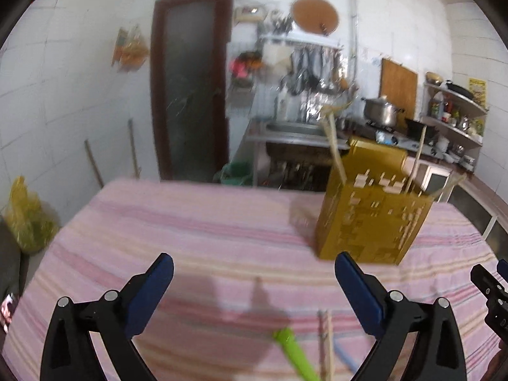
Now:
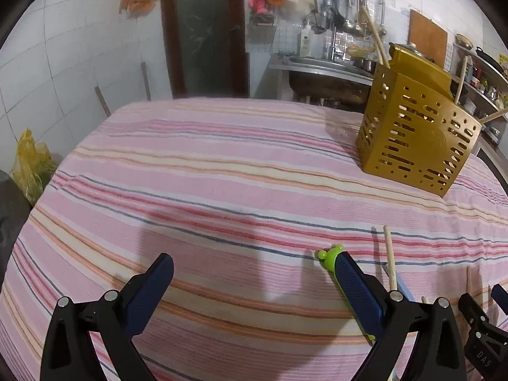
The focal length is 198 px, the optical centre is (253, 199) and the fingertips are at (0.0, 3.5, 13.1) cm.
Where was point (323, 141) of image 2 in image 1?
[284, 233]
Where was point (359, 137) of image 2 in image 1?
[318, 226]
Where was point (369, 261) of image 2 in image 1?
[313, 337]
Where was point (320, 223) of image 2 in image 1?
[275, 310]
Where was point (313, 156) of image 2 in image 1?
[274, 251]
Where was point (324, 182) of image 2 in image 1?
[281, 275]
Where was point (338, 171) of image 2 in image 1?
[294, 263]
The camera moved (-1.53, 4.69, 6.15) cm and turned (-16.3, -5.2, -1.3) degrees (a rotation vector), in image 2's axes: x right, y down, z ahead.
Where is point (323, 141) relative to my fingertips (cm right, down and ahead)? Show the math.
Same point in image 1: (284, 233)
Lens distortion: too large to triangulate
Depth by eye ≈ 25.0 cm
Right of the camera ≈ 9.6 cm
Down from the camera ≈ -8.0 cm
From the fingertips = (right, down, depth) - fingertips = (9.6, -8.0, 25.0) - (0.0, 3.5, 13.1) = (9.6, -11.5, 11.9) cm
Would the fingertips close on that exact spot? no
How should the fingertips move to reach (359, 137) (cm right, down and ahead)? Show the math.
Same point in image 1: (318, 226)
Lens distortion: too large to triangulate
Depth by eye ≈ 24.1 cm
Right of the camera ≈ 15.1 cm
Down from the camera ≈ -8.8 cm
From the fingertips = (right, down, depth) - fingertips = (15.1, -8.8, 24.1) - (0.0, 3.5, 13.1) = (15.1, -12.3, 11.0) cm
Would the fingertips close on that exact spot? no
